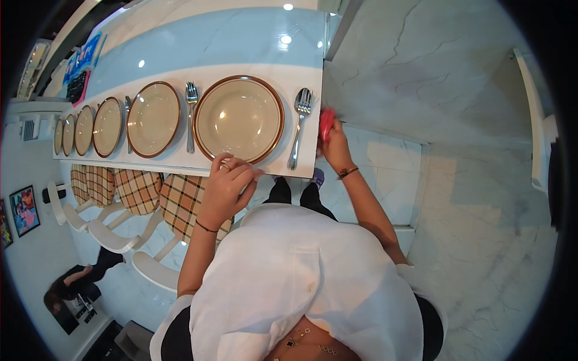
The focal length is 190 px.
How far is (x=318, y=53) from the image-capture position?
370 mm

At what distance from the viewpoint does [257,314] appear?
143 millimetres

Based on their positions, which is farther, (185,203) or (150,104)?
(185,203)

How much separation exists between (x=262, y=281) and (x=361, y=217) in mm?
308

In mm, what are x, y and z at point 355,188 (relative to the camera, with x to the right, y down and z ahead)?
(179, 10, 420)

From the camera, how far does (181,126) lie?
0.41 m

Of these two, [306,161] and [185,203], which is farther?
[185,203]

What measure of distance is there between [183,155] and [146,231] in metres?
0.52

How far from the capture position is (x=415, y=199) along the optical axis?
4.613 ft

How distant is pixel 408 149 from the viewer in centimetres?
131.5

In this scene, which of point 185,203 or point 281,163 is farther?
point 185,203

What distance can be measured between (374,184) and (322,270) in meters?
1.43

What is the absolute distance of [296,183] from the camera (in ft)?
4.46

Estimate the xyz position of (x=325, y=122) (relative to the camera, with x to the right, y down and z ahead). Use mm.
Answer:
(109, -151, 425)

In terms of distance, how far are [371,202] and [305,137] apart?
8.57 inches

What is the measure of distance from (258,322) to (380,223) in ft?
1.15

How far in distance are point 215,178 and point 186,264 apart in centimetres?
19.7

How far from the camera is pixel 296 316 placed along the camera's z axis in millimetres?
126

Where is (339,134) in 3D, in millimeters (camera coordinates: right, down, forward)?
(143, -125, 429)

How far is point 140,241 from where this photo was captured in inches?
22.53

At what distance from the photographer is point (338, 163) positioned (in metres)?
0.43
